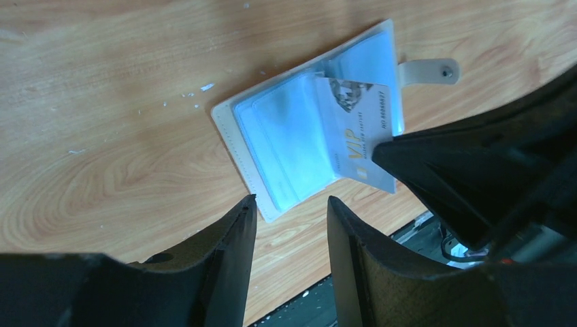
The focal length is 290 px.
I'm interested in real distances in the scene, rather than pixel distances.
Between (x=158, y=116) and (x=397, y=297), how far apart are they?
0.16m

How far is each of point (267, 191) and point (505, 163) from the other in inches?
5.91

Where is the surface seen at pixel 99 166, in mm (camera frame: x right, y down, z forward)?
(-109, 0, 164)

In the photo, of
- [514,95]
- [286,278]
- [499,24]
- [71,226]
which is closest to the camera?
[71,226]

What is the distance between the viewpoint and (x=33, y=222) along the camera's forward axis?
0.515 feet

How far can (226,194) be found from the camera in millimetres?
211

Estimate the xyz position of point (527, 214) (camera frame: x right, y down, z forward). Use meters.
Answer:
(0.097, 0.020, 0.120)

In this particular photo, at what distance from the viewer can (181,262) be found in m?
0.07

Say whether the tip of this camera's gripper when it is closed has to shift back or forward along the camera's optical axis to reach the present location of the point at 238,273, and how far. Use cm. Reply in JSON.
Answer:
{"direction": "back", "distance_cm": 5.5}

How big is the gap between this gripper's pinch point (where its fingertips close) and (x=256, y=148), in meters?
0.07

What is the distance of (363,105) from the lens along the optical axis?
0.18 m

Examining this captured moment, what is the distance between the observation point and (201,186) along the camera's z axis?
200 mm

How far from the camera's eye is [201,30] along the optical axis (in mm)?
168

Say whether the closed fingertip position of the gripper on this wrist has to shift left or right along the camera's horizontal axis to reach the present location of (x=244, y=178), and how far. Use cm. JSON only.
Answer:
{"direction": "left", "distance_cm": 3.4}

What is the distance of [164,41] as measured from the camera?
0.16 metres

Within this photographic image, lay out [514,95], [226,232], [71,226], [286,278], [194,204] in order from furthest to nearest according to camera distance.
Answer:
1. [514,95]
2. [286,278]
3. [194,204]
4. [71,226]
5. [226,232]

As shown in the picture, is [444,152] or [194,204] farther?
[194,204]

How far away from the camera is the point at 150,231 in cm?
19.1

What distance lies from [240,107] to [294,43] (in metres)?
0.06

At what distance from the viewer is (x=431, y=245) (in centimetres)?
38.4

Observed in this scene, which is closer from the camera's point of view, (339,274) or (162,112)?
(339,274)

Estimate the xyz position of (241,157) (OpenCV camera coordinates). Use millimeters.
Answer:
(-36, -6, 205)

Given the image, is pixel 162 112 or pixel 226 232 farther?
pixel 162 112

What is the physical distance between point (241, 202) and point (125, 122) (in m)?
0.09

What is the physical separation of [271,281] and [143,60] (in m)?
0.20

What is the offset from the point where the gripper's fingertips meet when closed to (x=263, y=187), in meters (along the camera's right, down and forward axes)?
(-0.021, -0.001, 0.072)

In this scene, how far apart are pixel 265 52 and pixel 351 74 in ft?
0.23
